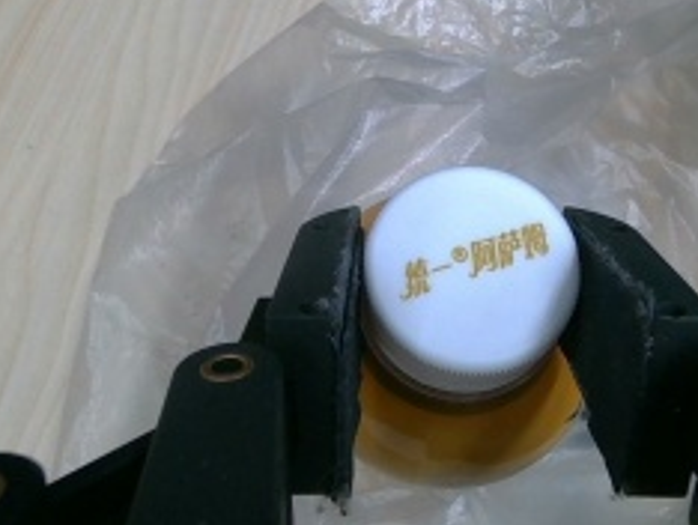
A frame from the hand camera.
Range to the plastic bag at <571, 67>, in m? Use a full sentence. In camera coordinates, the plastic bag at <571, 67> has a depth of 0.241 m.
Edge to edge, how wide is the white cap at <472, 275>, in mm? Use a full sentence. To grasp the white cap at <472, 275>, the gripper must open about 30 mm.
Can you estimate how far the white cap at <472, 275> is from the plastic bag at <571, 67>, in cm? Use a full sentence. The white cap at <472, 275> lies at a distance from the plastic bag at <571, 67> of about 17.3 cm.
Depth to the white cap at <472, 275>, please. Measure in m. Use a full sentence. From the viewpoint of this photo, the white cap at <472, 275> is 0.090 m away.
